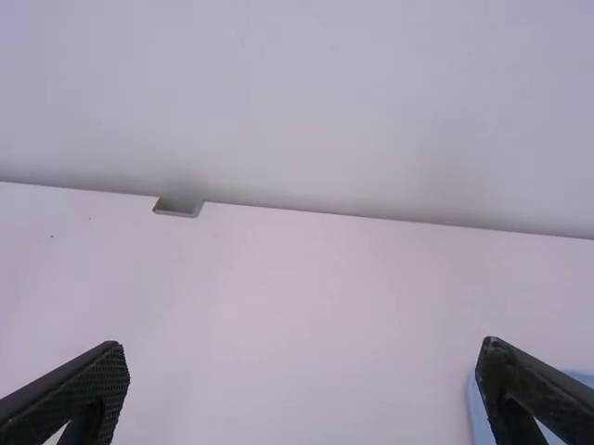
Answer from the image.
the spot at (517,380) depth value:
0.077 m
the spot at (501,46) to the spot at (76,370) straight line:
0.389 m
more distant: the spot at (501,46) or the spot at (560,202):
the spot at (560,202)
